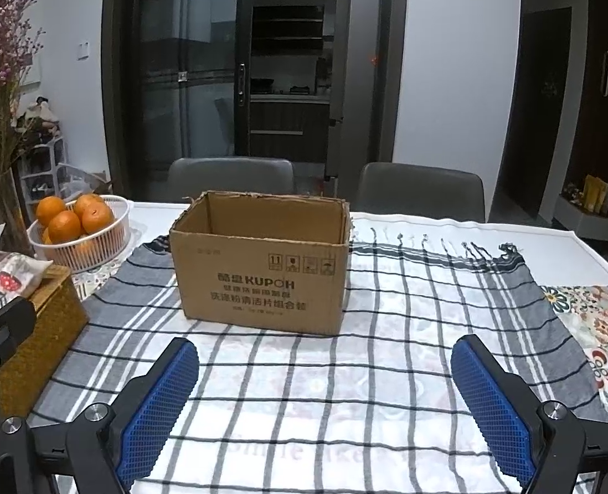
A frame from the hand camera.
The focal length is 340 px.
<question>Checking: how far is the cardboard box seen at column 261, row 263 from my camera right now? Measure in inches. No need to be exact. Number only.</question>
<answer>17</answer>
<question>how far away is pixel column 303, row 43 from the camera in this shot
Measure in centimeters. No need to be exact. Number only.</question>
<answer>324</answer>
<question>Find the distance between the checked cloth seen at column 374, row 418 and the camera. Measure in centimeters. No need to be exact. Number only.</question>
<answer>35</answer>
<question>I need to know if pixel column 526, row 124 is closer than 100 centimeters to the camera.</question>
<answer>No</answer>
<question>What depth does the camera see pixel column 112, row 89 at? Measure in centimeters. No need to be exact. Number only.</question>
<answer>151</answer>
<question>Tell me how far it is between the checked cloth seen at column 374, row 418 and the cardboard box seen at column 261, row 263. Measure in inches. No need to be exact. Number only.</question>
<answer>9</answer>
